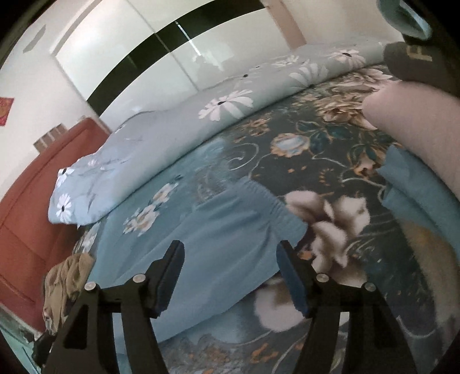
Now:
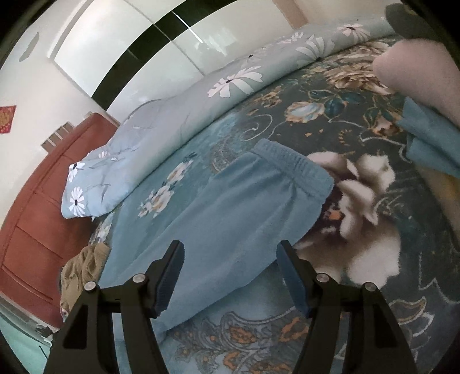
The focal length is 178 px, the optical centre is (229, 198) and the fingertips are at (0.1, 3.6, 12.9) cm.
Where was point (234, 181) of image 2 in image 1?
[214, 216]
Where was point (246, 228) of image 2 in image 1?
[222, 264]
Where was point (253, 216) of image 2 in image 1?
[230, 252]
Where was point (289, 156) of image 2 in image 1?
[267, 200]
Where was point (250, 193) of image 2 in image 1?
[229, 230]
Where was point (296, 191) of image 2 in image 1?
[270, 234]
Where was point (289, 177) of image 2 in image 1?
[265, 219]
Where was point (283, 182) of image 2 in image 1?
[259, 223]
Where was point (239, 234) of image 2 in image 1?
[217, 267]
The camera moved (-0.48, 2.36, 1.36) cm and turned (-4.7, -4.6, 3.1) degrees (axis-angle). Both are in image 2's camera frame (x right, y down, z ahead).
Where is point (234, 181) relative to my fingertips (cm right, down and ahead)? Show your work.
In image 1: (214, 216)
Lens distortion: small
Corrected for the turn = (214, 216) rotated by (4.7, 4.6, -3.1) degrees = (229, 202)
Parallax in y = 202 - 181 = 21 px
Pixels from centre = 202 - 198 = 4 px
Depth = (focal length * move down - pixels from centre * move ahead) / parallax = (178 * 2.36 - 4 * 1.36) / 21 = (420.08 - 5.44) / 21 = 414.64 / 21 = 19.7 cm
Right of the camera = (x - centre x) * depth / focal length = (234 - 229) * 19.7 / 178 = 0.6 cm
Down from the camera = (y - centre y) * depth / focal length = (181 - 198) * 19.7 / 178 = -1.9 cm
Offset = (right, down, depth) - fingertips = (0.6, -1.9, 19.7) - (0.1, 3.6, 12.9) = (0.5, -5.5, 6.8) cm
Between the fingers? no
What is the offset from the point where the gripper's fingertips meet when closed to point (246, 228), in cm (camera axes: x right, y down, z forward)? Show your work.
In image 1: (222, 264)
Lens distortion: too large to triangulate
Estimated depth ~ 16.0 cm
Right of the camera = (x - centre x) * depth / focal length = (246 - 229) * 16.0 / 178 = 1.5 cm
Down from the camera = (y - centre y) * depth / focal length = (228 - 198) * 16.0 / 178 = 2.7 cm
Offset = (right, down, depth) - fingertips = (1.5, 2.7, 16.0) - (0.1, 3.6, 12.9) = (1.4, -0.9, 3.1) cm
Between the fingers? no
